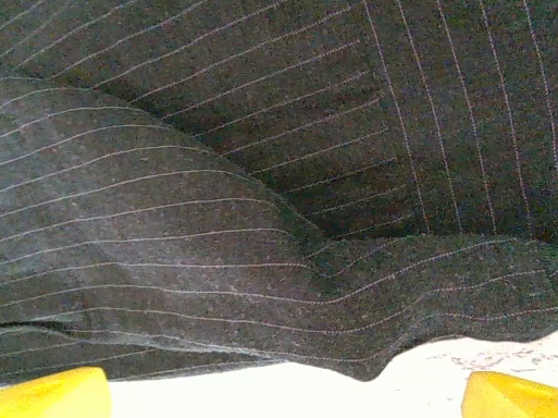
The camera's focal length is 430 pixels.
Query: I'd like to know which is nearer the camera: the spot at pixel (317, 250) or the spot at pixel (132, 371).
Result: The spot at pixel (317, 250), I think.
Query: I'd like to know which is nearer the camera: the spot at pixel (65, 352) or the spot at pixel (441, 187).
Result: The spot at pixel (441, 187), I think.
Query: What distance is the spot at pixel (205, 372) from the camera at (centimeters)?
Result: Maybe 20.6 centimeters.
